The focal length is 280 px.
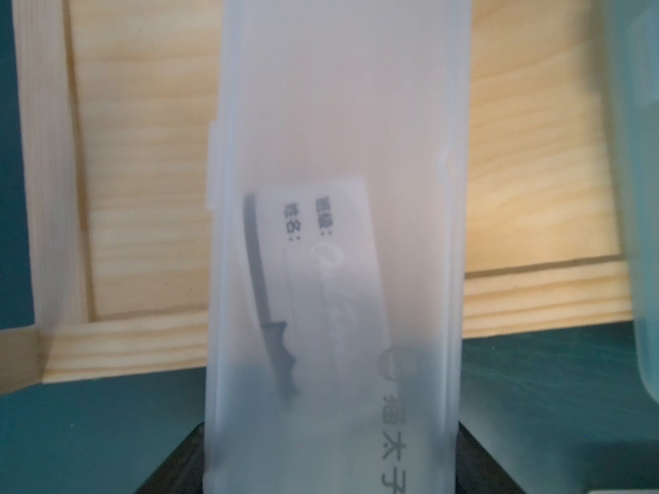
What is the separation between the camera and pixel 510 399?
0.110 meters

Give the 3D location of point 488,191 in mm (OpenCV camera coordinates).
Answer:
(57, -18, 98)

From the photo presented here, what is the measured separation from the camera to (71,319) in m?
0.104

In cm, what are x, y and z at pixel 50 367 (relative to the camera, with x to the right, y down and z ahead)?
(-10.4, 4.2, 10.3)

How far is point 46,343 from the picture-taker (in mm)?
104

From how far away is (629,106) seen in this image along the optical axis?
0.090 metres

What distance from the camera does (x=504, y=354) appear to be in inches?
4.38

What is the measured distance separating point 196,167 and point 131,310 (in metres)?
0.057

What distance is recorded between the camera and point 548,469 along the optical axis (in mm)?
108

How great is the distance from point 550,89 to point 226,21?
0.119 metres

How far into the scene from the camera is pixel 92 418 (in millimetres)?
121

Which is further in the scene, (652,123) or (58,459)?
(58,459)

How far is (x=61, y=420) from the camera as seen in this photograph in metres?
0.122

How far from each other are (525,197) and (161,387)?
0.532 feet

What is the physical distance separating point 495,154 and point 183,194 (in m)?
0.116

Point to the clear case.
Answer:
(337, 256)
